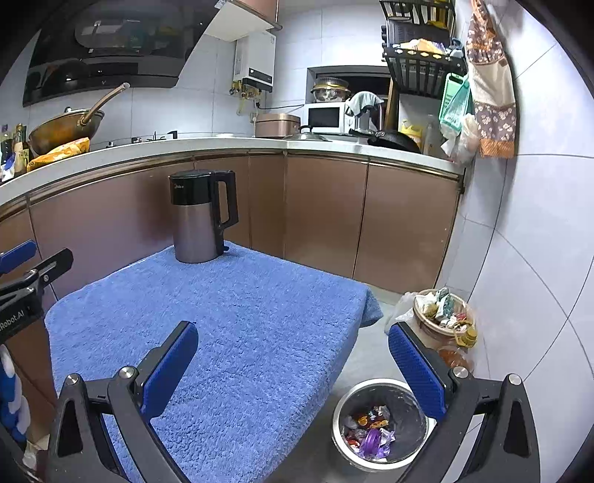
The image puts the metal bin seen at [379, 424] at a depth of 47.1 centimeters.
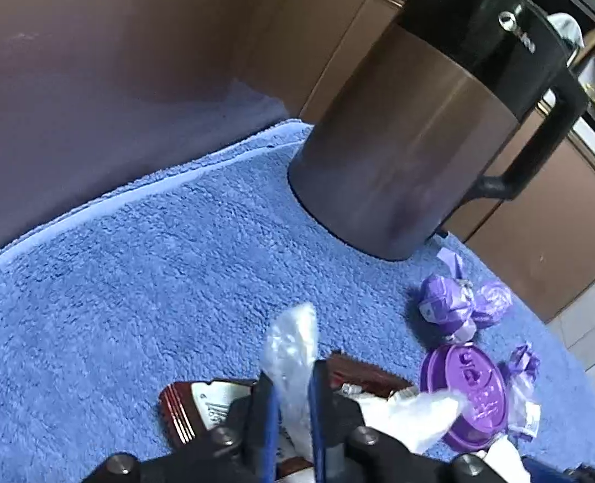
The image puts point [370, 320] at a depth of 22.0 centimeters.
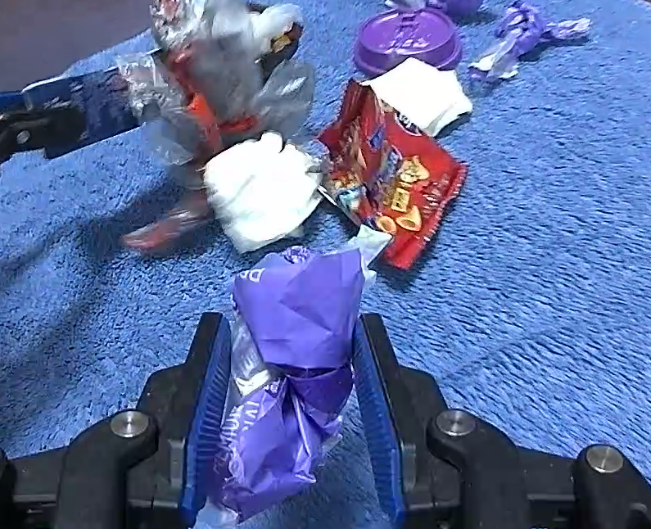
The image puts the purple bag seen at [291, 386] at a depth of 10.8 centimeters.
